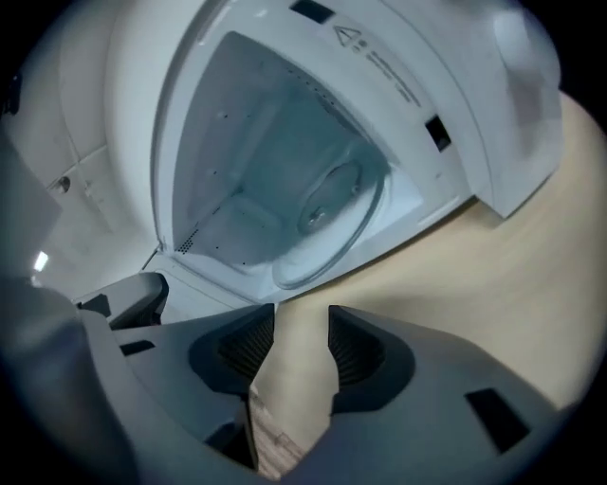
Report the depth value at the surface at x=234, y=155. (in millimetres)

241 mm

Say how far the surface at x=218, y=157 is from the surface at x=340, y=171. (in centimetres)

23.3 cm

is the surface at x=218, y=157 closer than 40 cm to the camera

yes

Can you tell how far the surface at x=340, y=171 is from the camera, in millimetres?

283 mm

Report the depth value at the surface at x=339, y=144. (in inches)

10.5 in

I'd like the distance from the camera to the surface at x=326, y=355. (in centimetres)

13.8 cm

